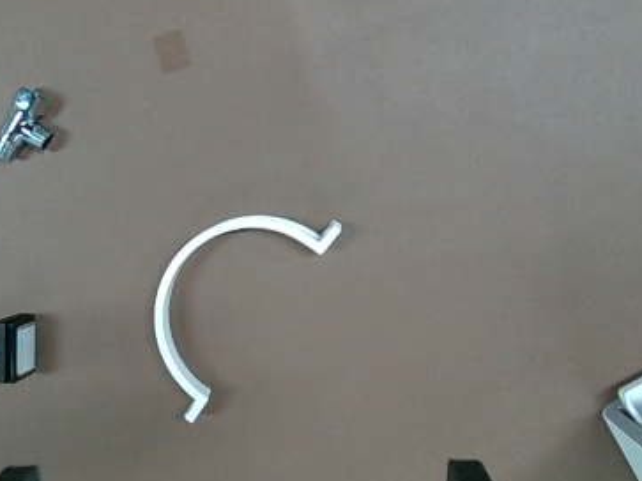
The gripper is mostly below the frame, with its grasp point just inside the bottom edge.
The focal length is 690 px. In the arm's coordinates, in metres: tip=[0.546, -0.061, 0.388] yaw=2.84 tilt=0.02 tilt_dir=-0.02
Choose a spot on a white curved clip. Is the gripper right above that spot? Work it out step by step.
White curved clip: pixel (313, 241)
Spot straight below the gripper: (285, 250)
Offset right in the picture ~ 0.023 m
Offset up in the picture ~ 0.010 m
Picture right, in the arm's axes = (cos(yaw), sin(yaw)) = (cos(2.84), sin(2.84)) = (-0.955, 0.297)
Picture up, in the arm's axes = (-sin(yaw), cos(yaw)) = (-0.297, -0.955)
Move = offset right * picture right + offset up * picture up = 0.023 * (-0.955, 0.297) + 0.010 * (-0.297, -0.955) = (-0.025, -0.003) m
Target = tip + move = (0.546, -0.061) + (-0.025, -0.003) = (0.521, -0.064) m
Distance to move = sqrt((-0.025)**2 + (-0.003)**2) = 0.025 m
Lined up (within 0.02 m)? 0.025 >= 0.02, so no
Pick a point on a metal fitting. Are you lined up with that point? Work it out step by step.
Metal fitting: pixel (23, 129)
Spot straight below the gripper: (285, 250)
Offset right in the picture ~ -0.203 m
Offset up in the picture ~ 0.100 m
Picture right, in the arm's axes = (cos(yaw), sin(yaw)) = (cos(2.84), sin(2.84)) = (-0.955, 0.297)
Picture up, in the arm's axes = (-sin(yaw), cos(yaw)) = (-0.297, -0.955)
Move = offset right * picture right + offset up * picture up = -0.203 * (-0.955, 0.297) + 0.100 * (-0.297, -0.955) = (0.164, -0.156) m
Target = tip + move = (0.546, -0.061) + (0.164, -0.156) = (0.710, -0.217) m
Distance to move = sqrt(0.164**2 + (-0.156)**2) = 0.226 m
Lined up (within 0.02 m)? 0.226 >= 0.02, so no
